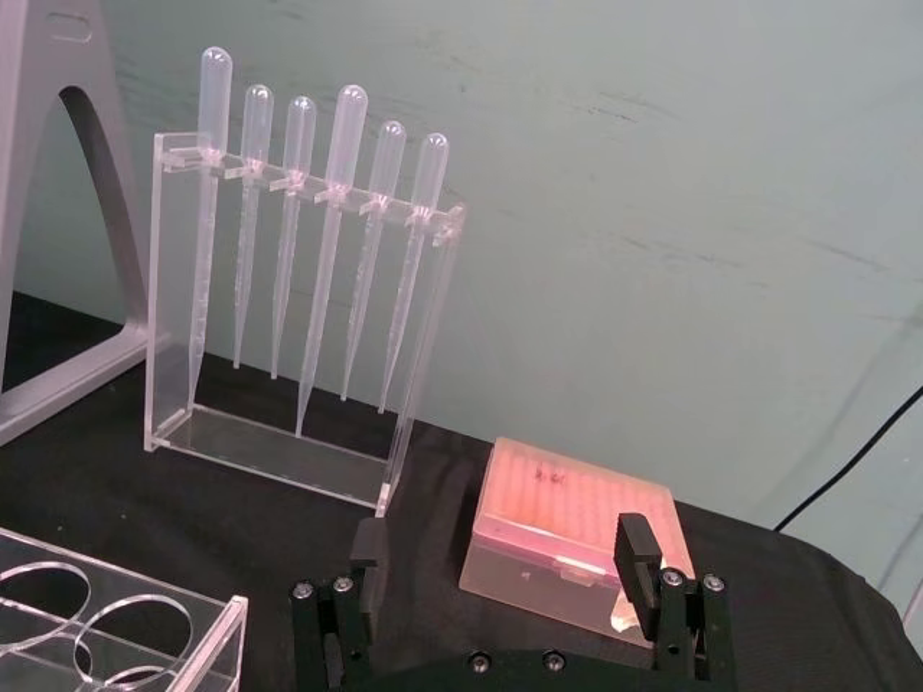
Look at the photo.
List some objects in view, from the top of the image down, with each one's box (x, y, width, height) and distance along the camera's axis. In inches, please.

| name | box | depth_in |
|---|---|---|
| clear plastic transfer pipette | [187, 48, 45, 361] | 10.8 |
| clear acrylic pipette stand | [144, 49, 322, 467] | 14.1 |
| clear plastic transfer pipette | [296, 85, 72, 350] | 10.8 |
| clear plastic transfer pipette | [234, 85, 40, 284] | 11.2 |
| clear plastic transfer pipette | [271, 95, 45, 284] | 11.0 |
| clear plastic transfer pipette | [340, 121, 65, 280] | 11.2 |
| clear plastic transfer pipette | [379, 133, 70, 279] | 11.2 |
| pink pipette tip box | [460, 438, 234, 206] | 11.4 |

